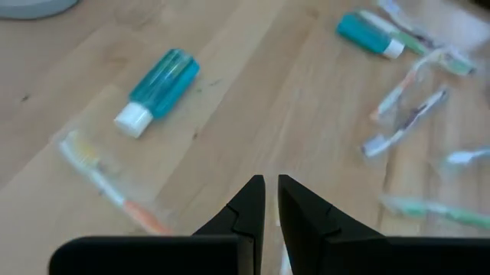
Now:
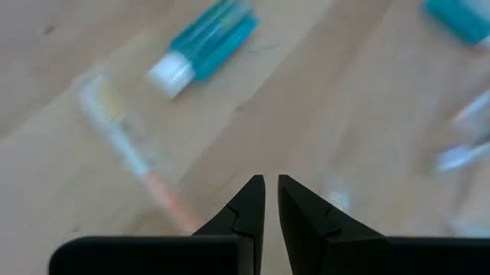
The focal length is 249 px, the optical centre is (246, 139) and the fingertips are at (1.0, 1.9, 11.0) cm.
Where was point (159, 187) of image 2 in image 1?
[136, 210]
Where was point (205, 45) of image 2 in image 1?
[159, 91]
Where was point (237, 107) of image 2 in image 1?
[194, 134]
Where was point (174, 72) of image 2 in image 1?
[136, 117]
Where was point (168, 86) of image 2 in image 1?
[132, 129]
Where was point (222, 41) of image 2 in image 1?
[171, 87]
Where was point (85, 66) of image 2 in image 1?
[60, 123]
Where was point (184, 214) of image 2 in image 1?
[160, 229]
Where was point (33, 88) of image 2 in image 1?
[15, 148]
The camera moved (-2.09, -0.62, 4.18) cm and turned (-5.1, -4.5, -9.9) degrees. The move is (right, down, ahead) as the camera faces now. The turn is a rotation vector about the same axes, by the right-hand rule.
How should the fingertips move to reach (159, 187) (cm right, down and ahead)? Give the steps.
In image 1: (136, 210)
Lens distortion: small
Corrected for the turn = (136, 210) rotated by (5.1, 4.5, 9.9) degrees = (152, 168)
Shift in y = 168 - 187 = -19 px
Pixels from centre = 168 - 139 = 29 px
Depth = (focal length * move down - pixels from centre * move ahead) / shift = (249 * (-0.62) - 29 * 4.18) / (-19) = (-154.38 - 121.22) / (-19) = -275.6 / (-19) = 14.5 cm
Right of the camera = (x - centre x) * depth / focal length = (159 - 246) * 14.5 / 249 = -5.1 cm
Down from the camera = (y - centre y) * depth / focal length = (187 - 139) * 14.5 / 249 = 2.8 cm
Offset = (right, down, depth) - fingertips = (-5.1, 2.8, 14.5) - (1.0, 1.9, 11.0) = (-6.1, 0.9, 3.5) cm
Would the fingertips close on that exact spot? no
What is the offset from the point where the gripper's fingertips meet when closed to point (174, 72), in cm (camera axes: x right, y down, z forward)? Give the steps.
In image 1: (136, 117)
Lens distortion: small, but there's too little parallax to triangulate reliably
Depth: about 15.9 cm
Right of the camera = (x - centre x) * depth / focal length = (174 - 246) * 15.9 / 249 = -4.6 cm
Down from the camera = (y - centre y) * depth / focal length = (72 - 139) * 15.9 / 249 = -4.3 cm
Offset = (right, down, depth) - fingertips = (-4.6, -4.3, 15.9) - (1.0, 1.9, 11.0) = (-5.6, -6.2, 4.9) cm
Would the fingertips close on that exact spot? no
